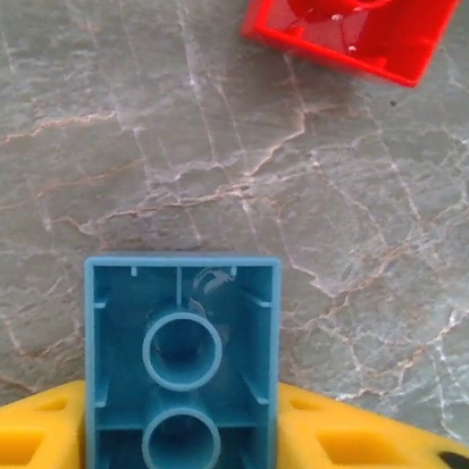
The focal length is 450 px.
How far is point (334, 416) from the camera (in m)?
0.07
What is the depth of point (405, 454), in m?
0.06
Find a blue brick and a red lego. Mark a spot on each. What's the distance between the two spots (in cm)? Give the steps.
Blue brick: pixel (214, 424), depth: about 7.6 cm
Red lego: pixel (296, 1), depth: about 9.0 cm
Difference across the image: about 8.2 cm
Depth difference = 9.0 - 7.6 = 1.4 cm
Distance = sqrt(difference across the image^2 + depth difference^2) = sqrt(8.2^2 + 1.4^2) = 8.3 cm
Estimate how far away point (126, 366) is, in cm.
8.9
